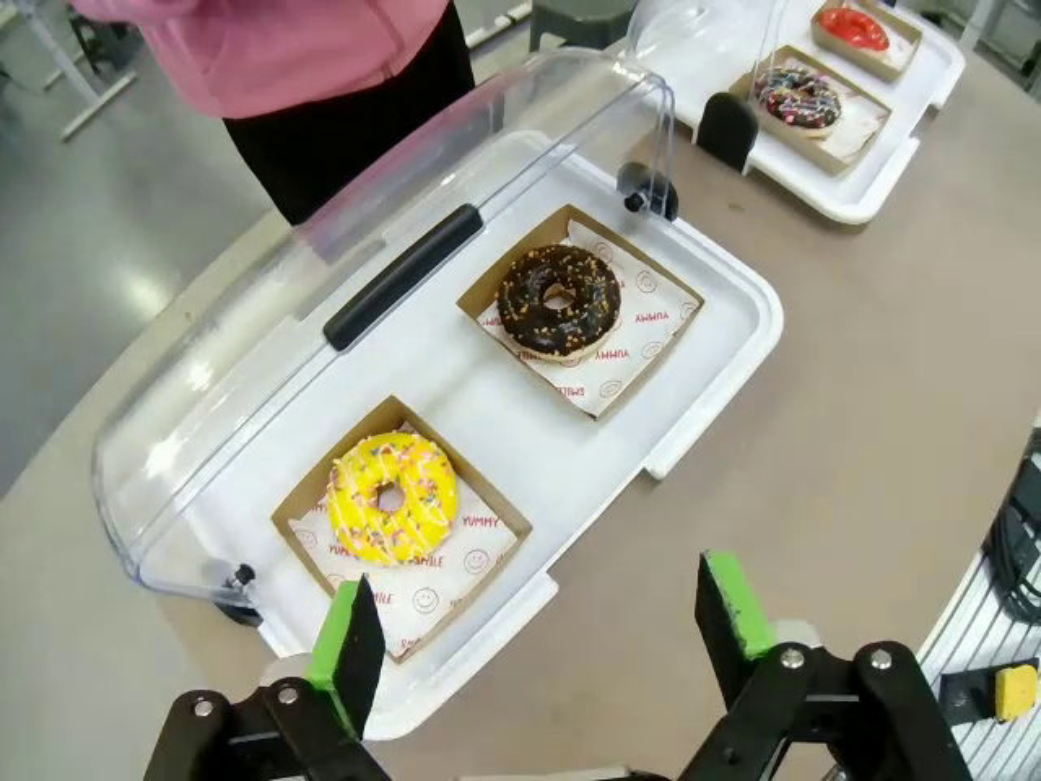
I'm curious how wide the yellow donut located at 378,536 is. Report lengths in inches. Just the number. 4
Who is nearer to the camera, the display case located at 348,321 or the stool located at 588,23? display case
